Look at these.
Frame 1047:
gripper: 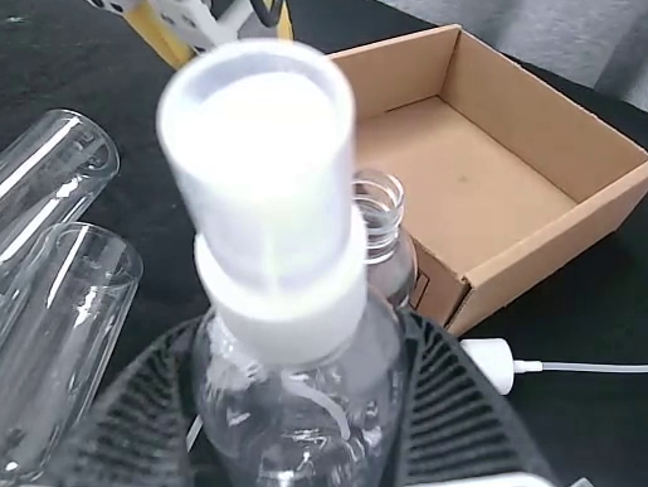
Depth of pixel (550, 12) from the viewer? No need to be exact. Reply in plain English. Estimated at 426 millimetres.
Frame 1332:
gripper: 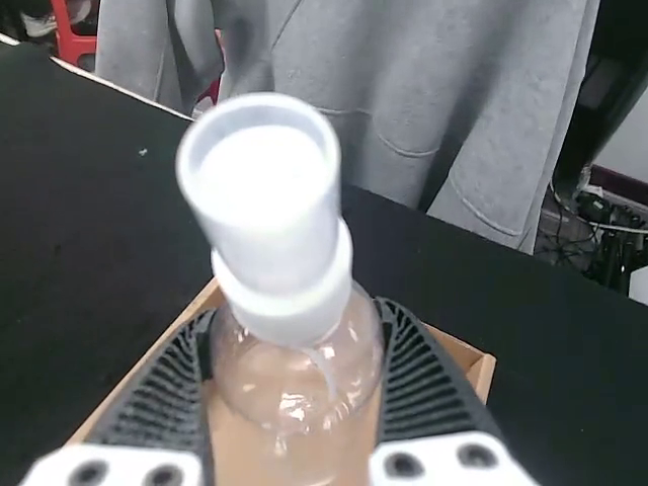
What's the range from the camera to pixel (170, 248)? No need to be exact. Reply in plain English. Somewhere near 320 millimetres.
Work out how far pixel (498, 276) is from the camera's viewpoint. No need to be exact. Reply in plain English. The depth is 328 millimetres.
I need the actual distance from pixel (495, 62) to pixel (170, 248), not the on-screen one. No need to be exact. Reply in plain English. About 328 millimetres.
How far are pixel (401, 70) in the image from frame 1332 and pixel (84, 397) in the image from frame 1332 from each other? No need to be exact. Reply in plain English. The distance is about 387 millimetres.
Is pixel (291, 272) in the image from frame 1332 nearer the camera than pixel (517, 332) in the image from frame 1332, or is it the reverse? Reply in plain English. Pixel (291, 272) in the image from frame 1332, by the look of it.
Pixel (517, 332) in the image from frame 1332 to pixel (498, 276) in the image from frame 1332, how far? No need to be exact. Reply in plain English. About 42 millimetres, straight-line.
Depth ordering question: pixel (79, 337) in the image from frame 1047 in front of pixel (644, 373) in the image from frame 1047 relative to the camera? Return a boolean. True
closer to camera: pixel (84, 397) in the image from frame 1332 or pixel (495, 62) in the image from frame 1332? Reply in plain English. That would be pixel (84, 397) in the image from frame 1332.
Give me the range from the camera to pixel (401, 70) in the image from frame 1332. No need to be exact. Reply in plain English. 456 millimetres, roughly.
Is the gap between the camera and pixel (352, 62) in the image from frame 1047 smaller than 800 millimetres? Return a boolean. True
